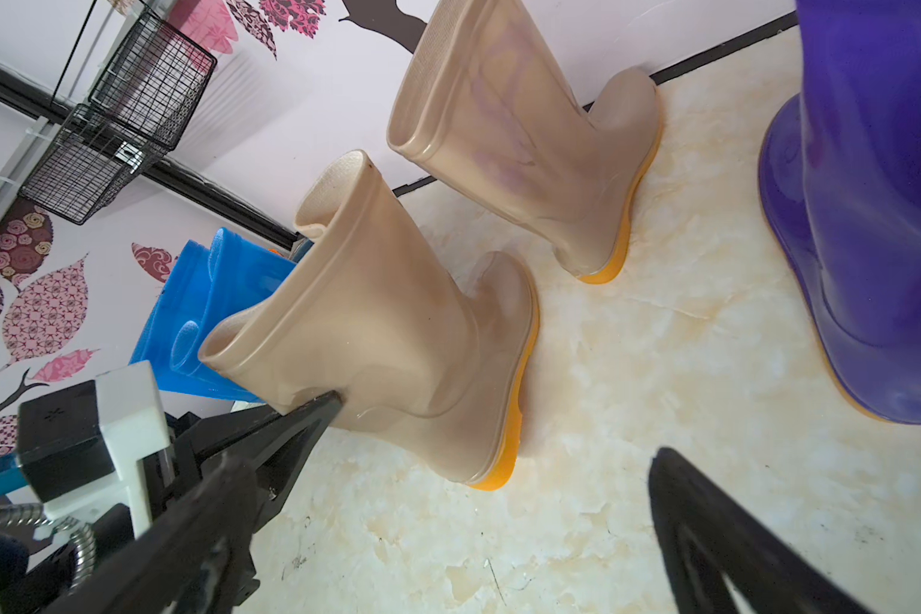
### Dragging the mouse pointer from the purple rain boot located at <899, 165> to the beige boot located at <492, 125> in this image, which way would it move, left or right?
left

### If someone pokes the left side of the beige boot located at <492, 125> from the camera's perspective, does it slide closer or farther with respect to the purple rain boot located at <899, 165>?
closer

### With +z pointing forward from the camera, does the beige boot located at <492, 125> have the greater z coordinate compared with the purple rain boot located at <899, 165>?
yes

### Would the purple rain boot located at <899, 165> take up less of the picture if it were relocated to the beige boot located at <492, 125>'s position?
yes

